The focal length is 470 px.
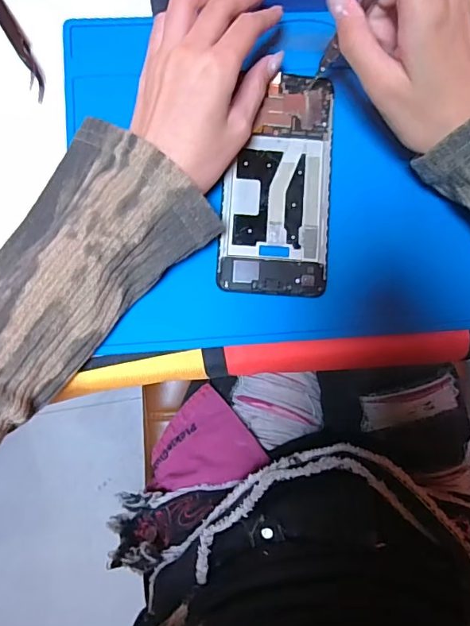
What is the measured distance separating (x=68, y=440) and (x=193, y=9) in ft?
3.20

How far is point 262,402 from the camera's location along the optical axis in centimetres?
48.4

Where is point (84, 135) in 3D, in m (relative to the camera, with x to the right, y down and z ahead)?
(-0.092, -0.109, 0.289)

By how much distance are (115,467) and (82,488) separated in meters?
0.09

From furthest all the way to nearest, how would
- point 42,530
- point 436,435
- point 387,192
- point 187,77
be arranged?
point 42,530 > point 436,435 > point 387,192 > point 187,77

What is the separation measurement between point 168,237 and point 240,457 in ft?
0.83

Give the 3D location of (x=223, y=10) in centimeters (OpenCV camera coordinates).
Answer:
(-0.7, -17.5, 27.0)

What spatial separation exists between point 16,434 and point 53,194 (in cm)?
90.1

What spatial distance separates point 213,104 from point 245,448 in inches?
12.31

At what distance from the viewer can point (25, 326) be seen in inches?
10.16

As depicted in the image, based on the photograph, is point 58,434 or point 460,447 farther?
point 58,434

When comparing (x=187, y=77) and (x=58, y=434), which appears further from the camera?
(x=58, y=434)

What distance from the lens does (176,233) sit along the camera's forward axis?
27.8cm

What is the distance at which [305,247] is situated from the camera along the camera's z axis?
0.31 m

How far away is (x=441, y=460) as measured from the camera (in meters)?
0.45

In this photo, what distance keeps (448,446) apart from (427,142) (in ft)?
1.01

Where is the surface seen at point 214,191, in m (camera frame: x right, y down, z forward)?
(-0.014, -0.080, 0.310)

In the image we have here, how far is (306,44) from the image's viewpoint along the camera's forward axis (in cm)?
32.3

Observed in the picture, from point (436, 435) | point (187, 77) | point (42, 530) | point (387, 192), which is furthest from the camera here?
point (42, 530)

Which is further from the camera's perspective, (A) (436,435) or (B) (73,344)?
(A) (436,435)

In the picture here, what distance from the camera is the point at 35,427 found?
1.06 metres

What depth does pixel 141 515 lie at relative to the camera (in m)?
0.47

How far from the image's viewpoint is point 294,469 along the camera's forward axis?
0.41 metres
